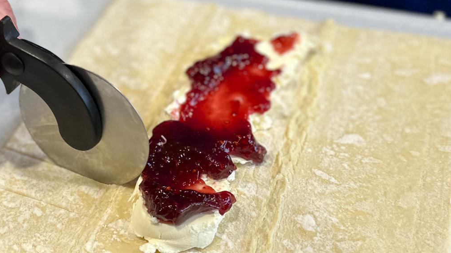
How wide does the strawberry jam located at (209,131) measure (centimetres)? Format: JSON
=> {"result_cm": 5.1}
